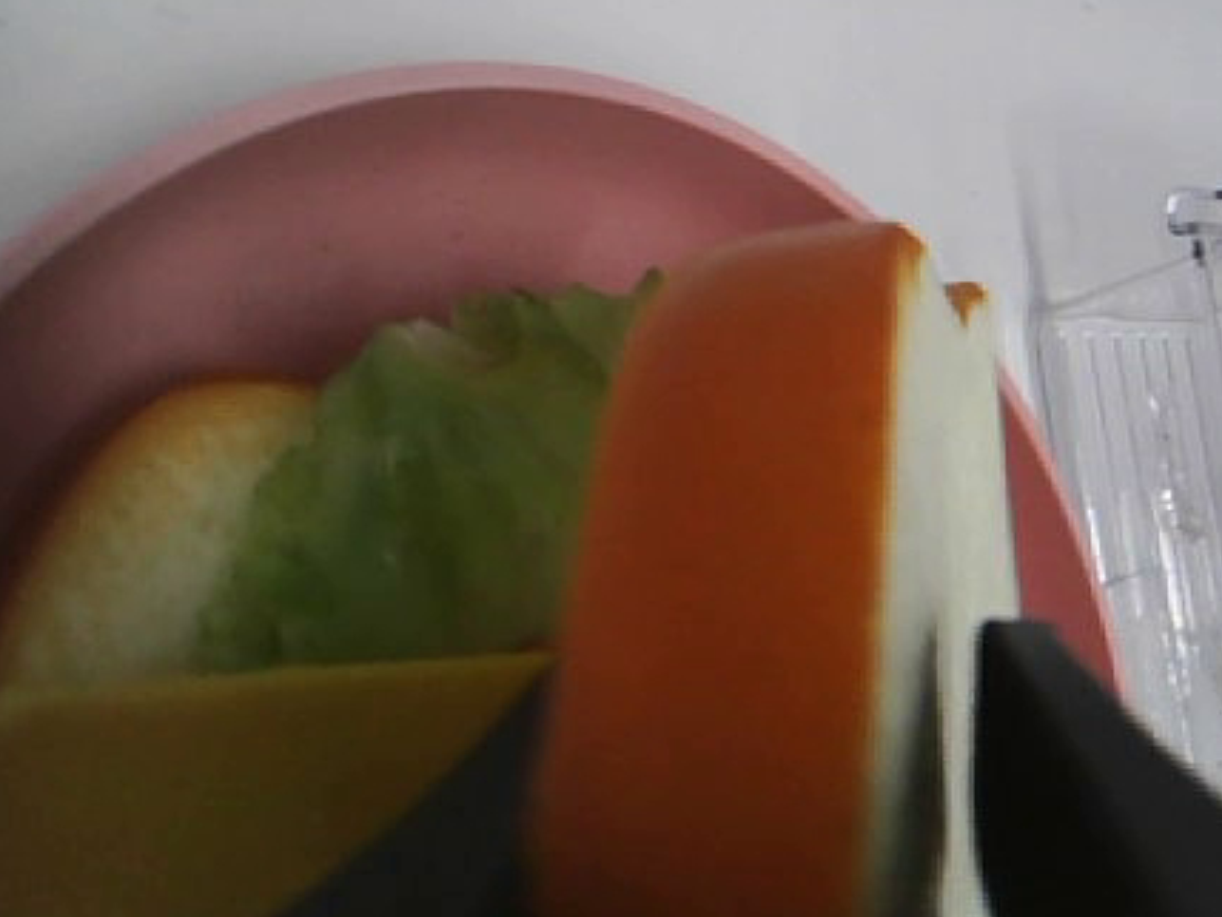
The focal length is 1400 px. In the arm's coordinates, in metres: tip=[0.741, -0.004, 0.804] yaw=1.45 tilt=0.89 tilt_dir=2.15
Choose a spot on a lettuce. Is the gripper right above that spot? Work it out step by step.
Lettuce: pixel (440, 477)
Where the gripper would land: (344, 674)
Gap right in the picture ≈ -0.009 m, after correcting for the viewing angle (in raw pixels, the point is right of the landing spot)
Gap up in the picture ≈ 0.023 m
Picture right, in the arm's axes = (cos(yaw), sin(yaw)) = (cos(1.45), sin(1.45)) = (0.121, 0.993)
Picture up, in the arm's axes = (-sin(yaw), cos(yaw)) = (-0.993, 0.121)
Move = gap right * picture right + gap up * picture up = -0.009 * (0.121, 0.993) + 0.023 * (-0.993, 0.121) = (-0.024, -0.006) m
New position = tip + move = (0.741, -0.004) + (-0.024, -0.006) = (0.717, -0.010) m
Distance to move = sqrt((-0.024)^2 + (-0.006)^2) = 0.025 m
Lined up (within 0.02 m)? 0.025 >= 0.02, so no
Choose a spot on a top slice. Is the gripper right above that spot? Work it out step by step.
Top slice: pixel (724, 679)
Where the gripper would land: (344, 674)
Gap right in the picture ≈ -0.032 m, after correcting for the viewing angle (in raw pixels, the point is right of the landing spot)
Gap up in the picture ≈ 0.006 m
Picture right, in the arm's axes = (cos(yaw), sin(yaw)) = (cos(1.45), sin(1.45)) = (0.121, 0.993)
Picture up, in the arm's axes = (-sin(yaw), cos(yaw)) = (-0.993, 0.121)
Move = gap right * picture right + gap up * picture up = -0.032 * (0.121, 0.993) + 0.006 * (-0.993, 0.121) = (-0.010, -0.031) m
New position = tip + move = (0.741, -0.004) + (-0.010, -0.031) = (0.731, -0.035) m
Distance to move = sqrt((-0.010)^2 + (-0.031)^2) = 0.033 m
Lined up (within 0.02 m)? 0.033 >= 0.02, so no
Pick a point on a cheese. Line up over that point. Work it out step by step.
Cheese: pixel (183, 850)
Where the gripper would land: (344, 674)
Gap right in the picture ≈ -0.035 m
Gap up in the picture ≈ -0.011 m
Picture right, in the arm's axes = (cos(yaw), sin(yaw)) = (cos(1.45), sin(1.45)) = (0.121, 0.993)
Picture up, in the arm's axes = (-sin(yaw), cos(yaw)) = (-0.993, 0.121)
Move = gap right * picture right + gap up * picture up = -0.035 * (0.121, 0.993) + (-0.011) * (-0.993, 0.121) = (0.007, -0.036) m
New position = tip + move = (0.741, -0.004) + (0.007, -0.036) = (0.748, -0.040) m
Distance to move = sqrt(0.007^2 + (-0.036)^2) = 0.037 m
Lined up before moving (within 0.02 m)? 0.037 >= 0.02, so no
